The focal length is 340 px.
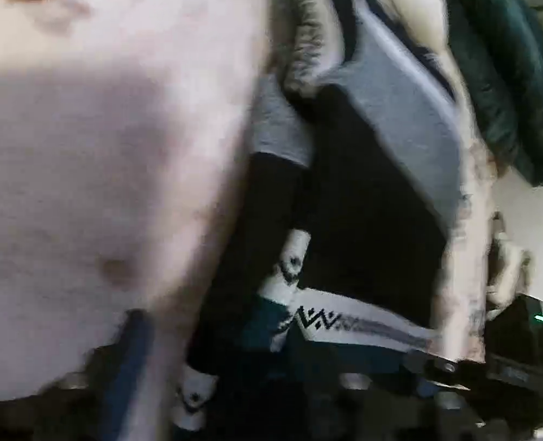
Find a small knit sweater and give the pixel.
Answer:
(387, 143)

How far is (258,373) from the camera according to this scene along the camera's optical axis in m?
0.11

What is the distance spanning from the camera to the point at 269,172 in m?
0.12

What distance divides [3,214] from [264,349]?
3.68 inches

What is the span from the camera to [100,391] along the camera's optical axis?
0.07 meters

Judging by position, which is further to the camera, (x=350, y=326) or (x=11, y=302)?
(x=350, y=326)

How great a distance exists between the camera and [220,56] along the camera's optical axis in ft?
0.41

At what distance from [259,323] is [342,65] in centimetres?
12.0

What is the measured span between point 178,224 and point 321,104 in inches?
3.13

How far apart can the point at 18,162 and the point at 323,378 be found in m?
0.10

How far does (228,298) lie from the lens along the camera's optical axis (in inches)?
4.32

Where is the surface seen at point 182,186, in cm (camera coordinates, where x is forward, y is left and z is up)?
(10.9, 3.0, 1.2)

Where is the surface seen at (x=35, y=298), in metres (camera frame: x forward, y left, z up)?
(0.071, 0.063, -0.021)

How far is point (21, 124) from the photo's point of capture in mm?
70

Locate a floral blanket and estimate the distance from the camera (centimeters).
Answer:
(18,165), 6.9 centimeters

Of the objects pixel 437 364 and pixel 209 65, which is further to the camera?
pixel 437 364

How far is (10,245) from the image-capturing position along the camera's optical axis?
2.62 inches

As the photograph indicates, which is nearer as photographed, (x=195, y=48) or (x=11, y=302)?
(x=11, y=302)

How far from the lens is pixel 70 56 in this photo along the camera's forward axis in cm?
8.0

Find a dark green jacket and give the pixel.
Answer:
(501, 51)
